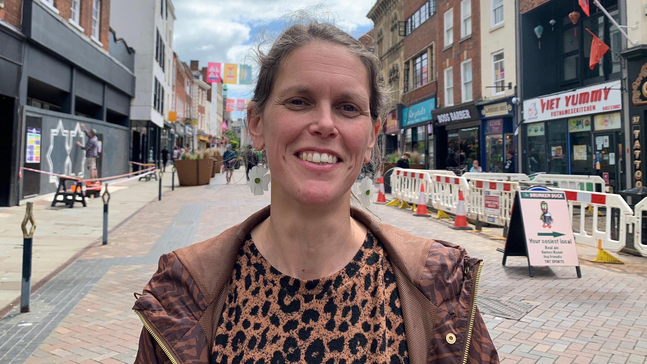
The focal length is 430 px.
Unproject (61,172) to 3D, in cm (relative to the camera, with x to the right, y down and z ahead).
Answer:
(-858, -32, 1421)

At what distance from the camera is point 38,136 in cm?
1230

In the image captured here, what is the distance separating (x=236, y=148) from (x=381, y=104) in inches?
31.0

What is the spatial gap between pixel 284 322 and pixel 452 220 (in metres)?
9.83

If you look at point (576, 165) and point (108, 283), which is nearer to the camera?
point (108, 283)

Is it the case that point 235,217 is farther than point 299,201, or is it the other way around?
point 235,217

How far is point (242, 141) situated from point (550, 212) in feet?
18.1

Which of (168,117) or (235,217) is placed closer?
(235,217)

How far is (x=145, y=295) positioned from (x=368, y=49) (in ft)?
3.75

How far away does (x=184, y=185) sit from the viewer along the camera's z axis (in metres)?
20.1

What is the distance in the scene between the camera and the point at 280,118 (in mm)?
1400

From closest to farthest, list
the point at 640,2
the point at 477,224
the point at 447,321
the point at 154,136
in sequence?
the point at 447,321
the point at 477,224
the point at 640,2
the point at 154,136

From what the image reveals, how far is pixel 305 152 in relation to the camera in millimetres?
1367

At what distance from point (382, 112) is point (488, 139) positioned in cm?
1968

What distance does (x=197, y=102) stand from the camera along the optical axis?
60.7 metres

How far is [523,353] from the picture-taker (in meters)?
3.49

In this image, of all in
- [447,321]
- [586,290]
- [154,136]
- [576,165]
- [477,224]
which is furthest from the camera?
[154,136]

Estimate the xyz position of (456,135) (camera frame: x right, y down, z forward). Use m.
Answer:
(7.01, -2.47, 22.95)

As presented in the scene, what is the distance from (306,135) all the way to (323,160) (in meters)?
0.09

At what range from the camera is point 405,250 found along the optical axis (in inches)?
57.5

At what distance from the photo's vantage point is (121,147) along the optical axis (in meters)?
20.4

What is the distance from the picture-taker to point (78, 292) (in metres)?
4.94

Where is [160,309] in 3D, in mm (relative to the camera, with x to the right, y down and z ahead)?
(-506, 395, 1344)
